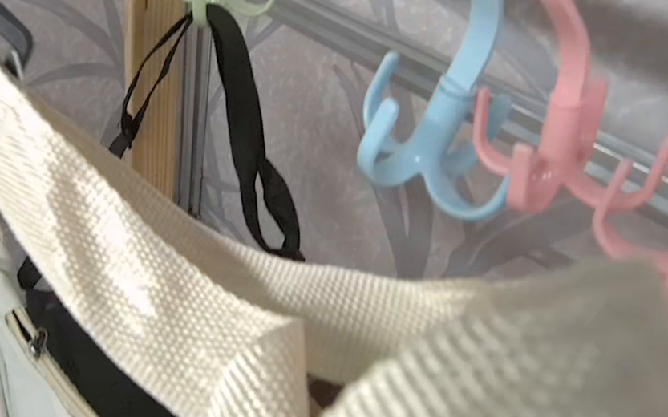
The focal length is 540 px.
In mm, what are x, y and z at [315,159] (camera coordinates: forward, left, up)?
(681, 29, 58)

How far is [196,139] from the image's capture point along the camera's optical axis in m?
0.804

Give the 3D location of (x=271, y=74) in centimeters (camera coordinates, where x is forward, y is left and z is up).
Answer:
(67.6, 8.3, 15.8)

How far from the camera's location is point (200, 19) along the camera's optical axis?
0.343 m

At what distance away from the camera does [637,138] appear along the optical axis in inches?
18.18

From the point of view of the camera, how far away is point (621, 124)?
18.29 inches

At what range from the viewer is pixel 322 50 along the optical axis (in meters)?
0.611

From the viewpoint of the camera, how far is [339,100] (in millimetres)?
621

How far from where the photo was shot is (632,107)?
0.456m

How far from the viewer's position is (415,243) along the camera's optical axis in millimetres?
628

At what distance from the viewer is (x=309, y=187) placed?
707mm
